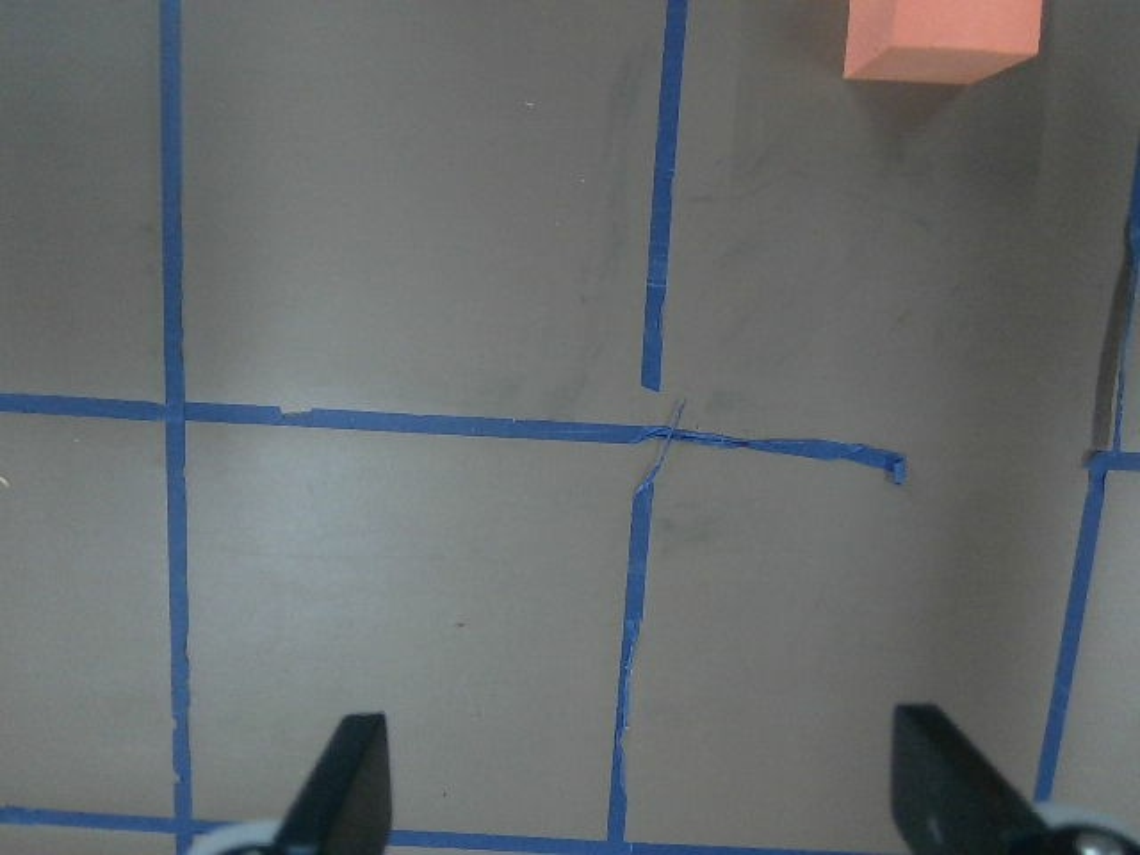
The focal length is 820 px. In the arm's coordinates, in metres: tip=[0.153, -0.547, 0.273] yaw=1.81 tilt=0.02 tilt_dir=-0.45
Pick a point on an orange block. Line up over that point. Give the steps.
Orange block: pixel (900, 40)
Spot straight below the gripper: (603, 482)
Error right in the picture ≈ 0.124 m
Error up in the picture ≈ 0.198 m
Picture right, in the arm's axes = (cos(yaw), sin(yaw)) = (cos(1.81), sin(1.81)) = (-0.237, 0.972)
Picture up, in the arm's axes = (-sin(yaw), cos(yaw)) = (-0.972, -0.237)
Move = error right · picture right + error up · picture up = 0.124 · (-0.237, 0.972) + 0.198 · (-0.972, -0.237) = (-0.222, 0.074) m
New position = tip + move = (0.153, -0.547) + (-0.222, 0.074) = (-0.069, -0.473) m
Distance to move = √((-0.222)² + 0.074²) = 0.234 m
Lined up before moving (within 0.02 m)? 0.234 ≥ 0.02, so no
